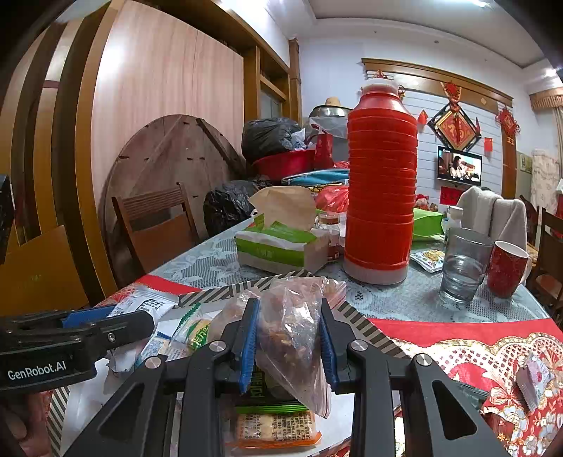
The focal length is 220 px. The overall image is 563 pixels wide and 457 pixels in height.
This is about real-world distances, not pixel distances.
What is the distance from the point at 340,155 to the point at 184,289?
192.5 cm

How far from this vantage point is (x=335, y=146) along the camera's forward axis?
183.7 cm

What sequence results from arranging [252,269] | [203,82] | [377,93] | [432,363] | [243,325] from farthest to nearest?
1. [203,82]
2. [252,269]
3. [377,93]
4. [243,325]
5. [432,363]

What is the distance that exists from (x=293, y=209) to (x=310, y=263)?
102 millimetres

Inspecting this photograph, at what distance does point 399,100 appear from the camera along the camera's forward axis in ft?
0.841

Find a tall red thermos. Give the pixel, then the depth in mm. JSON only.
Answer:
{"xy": [380, 182], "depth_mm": 298}

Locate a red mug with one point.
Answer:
(506,269)

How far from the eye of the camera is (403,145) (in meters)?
0.264

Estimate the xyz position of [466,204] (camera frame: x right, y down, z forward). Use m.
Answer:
(0.782, -0.195, 0.664)

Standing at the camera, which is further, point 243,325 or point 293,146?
point 293,146

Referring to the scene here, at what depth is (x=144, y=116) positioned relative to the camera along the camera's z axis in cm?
75.8

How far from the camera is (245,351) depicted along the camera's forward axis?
7.9 centimetres

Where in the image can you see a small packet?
[535, 379]

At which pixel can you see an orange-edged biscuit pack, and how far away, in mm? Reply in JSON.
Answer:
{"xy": [274, 427], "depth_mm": 116}

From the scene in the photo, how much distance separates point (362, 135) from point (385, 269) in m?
0.217

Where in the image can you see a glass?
(462, 267)

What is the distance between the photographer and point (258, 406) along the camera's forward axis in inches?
4.97

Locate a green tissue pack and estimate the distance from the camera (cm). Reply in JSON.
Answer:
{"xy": [281, 242], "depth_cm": 36.1}

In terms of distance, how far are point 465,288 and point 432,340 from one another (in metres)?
0.126

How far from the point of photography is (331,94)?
2.317 m

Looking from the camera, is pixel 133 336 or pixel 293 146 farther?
pixel 293 146

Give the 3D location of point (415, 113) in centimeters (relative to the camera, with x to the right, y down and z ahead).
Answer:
(171.9, -177.7, 202.8)

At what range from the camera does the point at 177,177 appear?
3.348ft
